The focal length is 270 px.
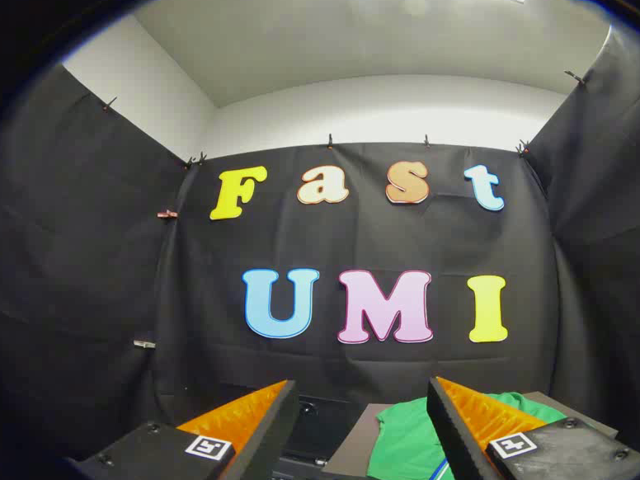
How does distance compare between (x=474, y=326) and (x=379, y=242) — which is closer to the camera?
(x=474, y=326)

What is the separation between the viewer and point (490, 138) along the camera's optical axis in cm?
126.3

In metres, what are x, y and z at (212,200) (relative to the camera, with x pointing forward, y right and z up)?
(1.320, -0.564, 0.247)

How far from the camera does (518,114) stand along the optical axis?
1333 millimetres

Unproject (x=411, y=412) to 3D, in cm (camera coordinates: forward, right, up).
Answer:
(35.5, 14.7, -34.1)

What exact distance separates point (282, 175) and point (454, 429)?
1345 mm

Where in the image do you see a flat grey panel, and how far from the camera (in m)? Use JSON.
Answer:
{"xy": [355, 448], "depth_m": 0.259}

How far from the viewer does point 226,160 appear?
1.45 meters

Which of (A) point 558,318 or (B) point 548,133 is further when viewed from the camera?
(B) point 548,133

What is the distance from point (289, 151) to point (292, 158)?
7.5 centimetres

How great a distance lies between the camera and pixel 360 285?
990 mm

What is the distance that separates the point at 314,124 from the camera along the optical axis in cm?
161.7

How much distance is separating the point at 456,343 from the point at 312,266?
64.8 centimetres

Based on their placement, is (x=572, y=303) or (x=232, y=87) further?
(x=232, y=87)

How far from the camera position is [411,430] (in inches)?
11.19

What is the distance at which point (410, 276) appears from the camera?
3.183 ft

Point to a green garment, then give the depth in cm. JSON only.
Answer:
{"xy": [407, 448], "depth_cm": 23.5}

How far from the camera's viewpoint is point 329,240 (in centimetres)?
109.9

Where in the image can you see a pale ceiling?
(359, 43)

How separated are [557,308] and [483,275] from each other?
0.37 metres
